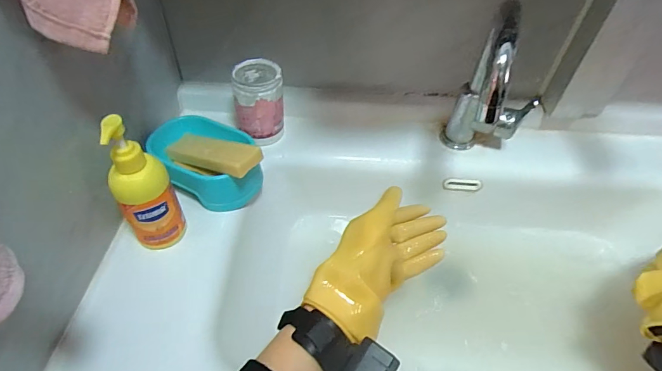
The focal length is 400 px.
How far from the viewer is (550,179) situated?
0.626 metres

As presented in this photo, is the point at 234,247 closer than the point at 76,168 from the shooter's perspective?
No

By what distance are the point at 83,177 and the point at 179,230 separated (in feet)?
0.401

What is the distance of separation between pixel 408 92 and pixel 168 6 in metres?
0.389

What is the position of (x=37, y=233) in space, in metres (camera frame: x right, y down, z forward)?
(-0.274, 0.045, 0.340)

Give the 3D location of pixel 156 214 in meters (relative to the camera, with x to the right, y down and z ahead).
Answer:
(-0.195, 0.032, 0.419)

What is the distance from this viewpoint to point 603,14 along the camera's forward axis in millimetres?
520

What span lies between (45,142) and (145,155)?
0.297 ft

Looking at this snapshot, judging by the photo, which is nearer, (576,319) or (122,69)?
(122,69)

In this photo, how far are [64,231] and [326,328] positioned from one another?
282 millimetres

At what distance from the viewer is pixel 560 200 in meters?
0.620

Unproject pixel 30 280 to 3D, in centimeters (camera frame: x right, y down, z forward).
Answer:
(-28.3, 8.9, 34.1)

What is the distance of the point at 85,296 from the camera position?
16.37 inches

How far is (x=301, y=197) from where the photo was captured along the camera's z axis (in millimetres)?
642

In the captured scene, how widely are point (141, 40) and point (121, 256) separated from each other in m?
0.279

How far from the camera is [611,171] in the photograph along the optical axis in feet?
2.037

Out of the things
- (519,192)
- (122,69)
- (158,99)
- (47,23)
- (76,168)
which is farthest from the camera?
(519,192)

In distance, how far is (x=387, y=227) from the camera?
0.407m

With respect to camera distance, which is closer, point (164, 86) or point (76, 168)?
point (76, 168)

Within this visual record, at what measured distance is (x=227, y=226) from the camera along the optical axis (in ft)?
1.820

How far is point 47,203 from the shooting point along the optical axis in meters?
0.349

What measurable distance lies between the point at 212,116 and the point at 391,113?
0.297 m

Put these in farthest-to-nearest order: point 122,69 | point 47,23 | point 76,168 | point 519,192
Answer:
point 519,192 → point 122,69 → point 76,168 → point 47,23
